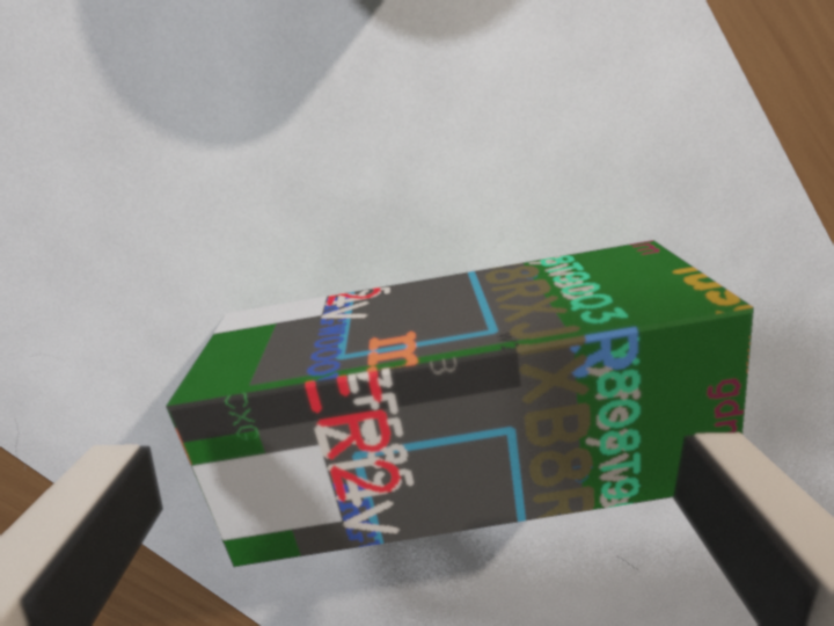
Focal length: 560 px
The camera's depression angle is 66 deg.
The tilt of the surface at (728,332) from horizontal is 0 deg.
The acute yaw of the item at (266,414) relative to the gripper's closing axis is 9 deg.
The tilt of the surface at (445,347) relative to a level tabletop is 90 deg.
